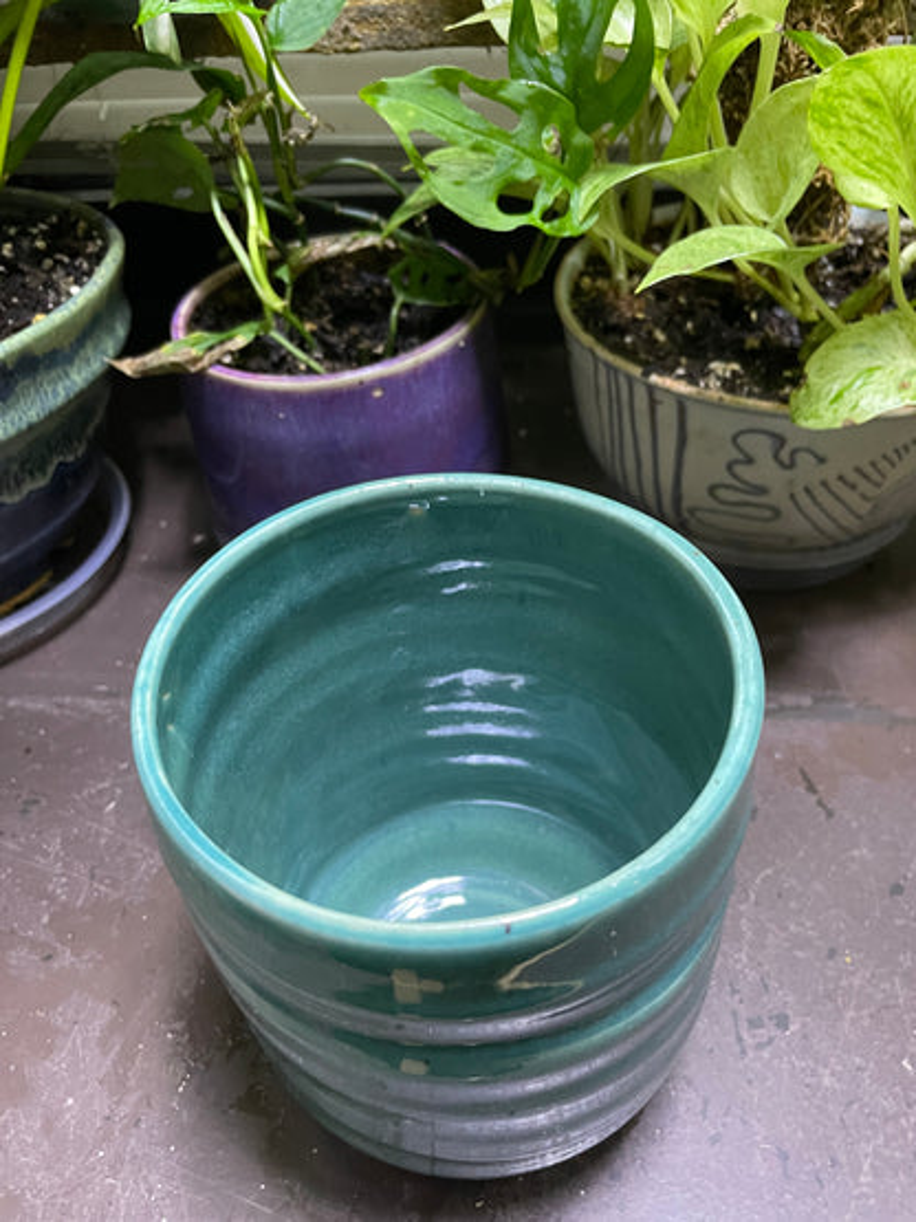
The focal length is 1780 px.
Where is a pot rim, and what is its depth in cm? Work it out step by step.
Location: (498, 923)
Edge pixels: (137, 760), (762, 716)
Apparent span = √((762 − 137)² + (760 − 716)²) = 627 px
True span ≈ 14.2 cm
Depth = focal length × true span ÷ apparent span = 1780 × 14.2 ÷ 627 = 40.3 cm
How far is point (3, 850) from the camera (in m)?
0.581
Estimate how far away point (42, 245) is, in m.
0.643
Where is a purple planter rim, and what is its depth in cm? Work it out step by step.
Location: (331, 377)
Edge pixels: (172, 331), (470, 333)
Apparent span = √((470 − 172)² + (333 − 331)²) = 298 px
True span ≈ 10.3 cm
Depth = focal length × true span ÷ apparent span = 1780 × 10.3 ÷ 298 = 61.5 cm
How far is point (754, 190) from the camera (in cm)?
53.8
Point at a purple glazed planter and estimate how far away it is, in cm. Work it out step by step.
Location: (340, 419)
Edge pixels: (194, 441), (498, 397)
Apparent span = √((498 − 194)² + (441 − 397)²) = 307 px
True span ≈ 10.4 cm
Depth = focal length × true span ÷ apparent span = 1780 × 10.4 ÷ 307 = 60.3 cm
